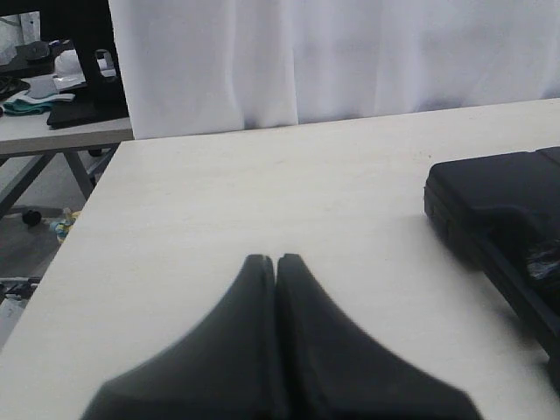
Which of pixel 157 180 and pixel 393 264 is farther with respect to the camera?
pixel 157 180

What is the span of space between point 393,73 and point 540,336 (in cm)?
48.1

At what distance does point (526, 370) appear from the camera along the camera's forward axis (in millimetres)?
298

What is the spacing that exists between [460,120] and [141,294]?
1.714 ft

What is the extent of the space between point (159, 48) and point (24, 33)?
85.2 centimetres

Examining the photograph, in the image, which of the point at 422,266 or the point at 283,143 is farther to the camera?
the point at 283,143

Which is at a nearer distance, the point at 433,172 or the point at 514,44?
the point at 433,172

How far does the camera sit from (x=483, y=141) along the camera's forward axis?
23.38 inches

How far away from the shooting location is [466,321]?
33.8cm

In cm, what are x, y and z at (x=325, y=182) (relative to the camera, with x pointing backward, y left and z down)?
(-53.8, -5.8, -1.0)

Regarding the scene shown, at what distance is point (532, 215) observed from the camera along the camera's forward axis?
1.145 ft

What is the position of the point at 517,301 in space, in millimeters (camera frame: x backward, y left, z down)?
(-305, -167, 78)

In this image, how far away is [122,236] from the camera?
0.474 meters

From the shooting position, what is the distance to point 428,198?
0.436 metres

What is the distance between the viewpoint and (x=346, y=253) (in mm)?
418

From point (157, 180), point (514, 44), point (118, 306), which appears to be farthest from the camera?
point (514, 44)

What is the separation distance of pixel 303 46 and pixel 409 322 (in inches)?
17.34

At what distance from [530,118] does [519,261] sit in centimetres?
40.2

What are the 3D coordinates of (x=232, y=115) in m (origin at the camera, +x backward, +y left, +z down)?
(-0.684, 0.074, -0.118)

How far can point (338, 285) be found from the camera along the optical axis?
38.3 centimetres

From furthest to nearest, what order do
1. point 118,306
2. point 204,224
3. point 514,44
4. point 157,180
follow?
point 514,44 → point 157,180 → point 204,224 → point 118,306

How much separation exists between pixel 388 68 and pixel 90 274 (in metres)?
0.507

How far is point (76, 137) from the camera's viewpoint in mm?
716
